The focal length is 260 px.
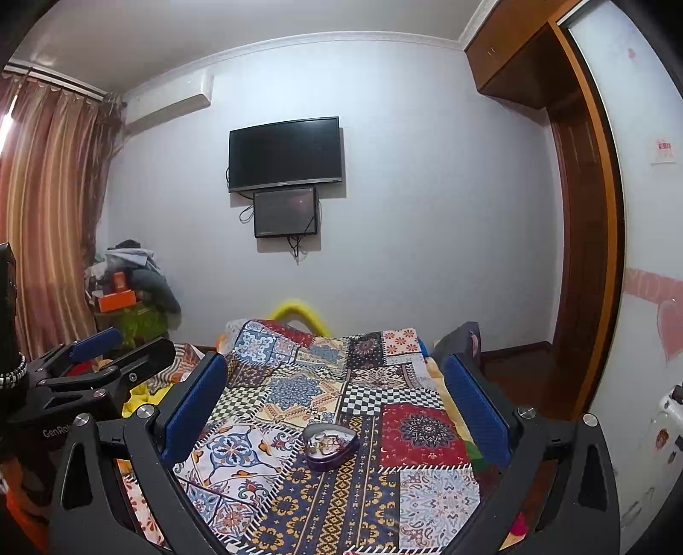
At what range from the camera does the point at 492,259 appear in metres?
1.590

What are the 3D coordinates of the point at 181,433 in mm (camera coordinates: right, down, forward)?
(-62, 62, 82)

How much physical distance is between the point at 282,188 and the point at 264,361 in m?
1.104

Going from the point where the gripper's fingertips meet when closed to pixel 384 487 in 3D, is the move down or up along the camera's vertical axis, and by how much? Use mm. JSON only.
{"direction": "down", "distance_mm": 268}

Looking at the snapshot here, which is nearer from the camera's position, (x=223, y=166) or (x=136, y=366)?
(x=136, y=366)

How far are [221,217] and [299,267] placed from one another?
642mm

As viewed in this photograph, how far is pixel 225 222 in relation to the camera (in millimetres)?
1644

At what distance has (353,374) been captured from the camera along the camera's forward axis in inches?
32.53

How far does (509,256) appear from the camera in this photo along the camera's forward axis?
1.578m

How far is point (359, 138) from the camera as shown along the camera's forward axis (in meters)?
1.504

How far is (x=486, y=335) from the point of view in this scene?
5.555 ft

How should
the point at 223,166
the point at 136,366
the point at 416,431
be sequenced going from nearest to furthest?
the point at 136,366 < the point at 416,431 < the point at 223,166

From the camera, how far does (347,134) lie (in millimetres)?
1502

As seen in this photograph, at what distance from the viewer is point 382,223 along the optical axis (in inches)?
62.75

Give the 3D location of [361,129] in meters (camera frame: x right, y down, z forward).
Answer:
(0.187, -0.986, 1.491)

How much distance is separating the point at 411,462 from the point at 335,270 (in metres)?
1.372

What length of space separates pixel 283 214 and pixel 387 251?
682 mm

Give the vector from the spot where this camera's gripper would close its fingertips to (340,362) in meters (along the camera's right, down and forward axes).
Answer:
(0.026, 0.251, 0.791)

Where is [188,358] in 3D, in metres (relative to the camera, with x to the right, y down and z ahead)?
(-0.690, 0.361, 1.087)

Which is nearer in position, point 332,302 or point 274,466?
point 274,466

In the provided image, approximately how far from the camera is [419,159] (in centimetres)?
150.4

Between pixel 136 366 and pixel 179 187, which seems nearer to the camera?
pixel 136 366

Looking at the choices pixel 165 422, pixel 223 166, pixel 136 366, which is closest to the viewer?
pixel 165 422

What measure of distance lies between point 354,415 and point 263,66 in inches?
85.24

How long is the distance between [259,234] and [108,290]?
112.8cm

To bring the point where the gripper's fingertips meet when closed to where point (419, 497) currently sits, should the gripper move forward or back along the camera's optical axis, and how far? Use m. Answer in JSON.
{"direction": "forward", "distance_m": 0.137}

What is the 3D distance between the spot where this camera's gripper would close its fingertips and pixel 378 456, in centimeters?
36.7
